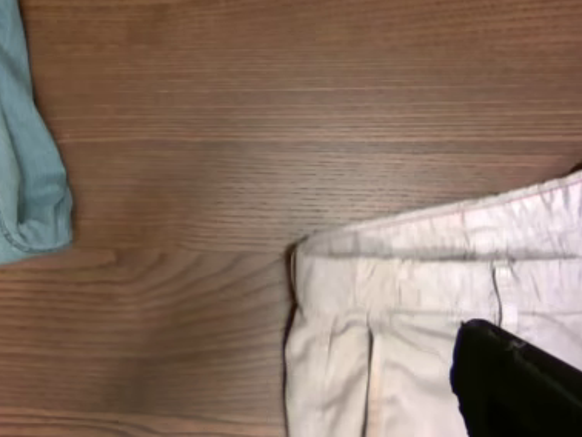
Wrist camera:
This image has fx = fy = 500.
Pushing the shorts at 567,259 leftward: does that bring it nearer the image centre?
Answer:
yes
Would you need to add to the shorts at 567,259's x-coordinate to reach the centre's x?
Answer:
no
